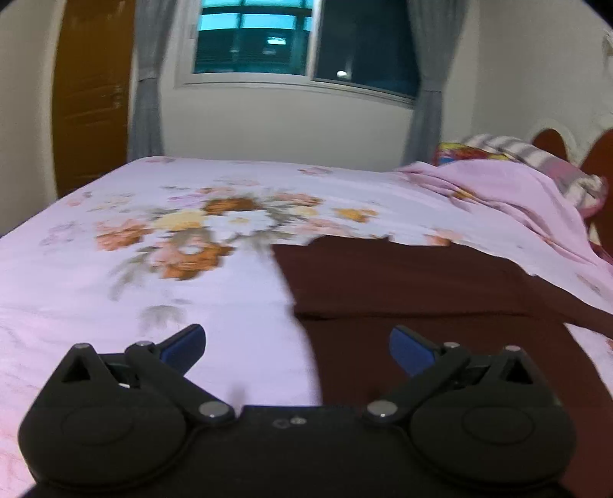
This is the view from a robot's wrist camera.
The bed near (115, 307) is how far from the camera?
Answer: Around 27.2 centimeters.
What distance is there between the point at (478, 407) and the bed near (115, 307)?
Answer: Around 33.8 centimeters.
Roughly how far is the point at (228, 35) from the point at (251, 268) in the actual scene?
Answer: Around 188.5 centimeters.
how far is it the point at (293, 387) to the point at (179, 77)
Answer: Around 197.6 centimeters.
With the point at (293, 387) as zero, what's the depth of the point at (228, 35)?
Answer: Around 120.2 centimeters.
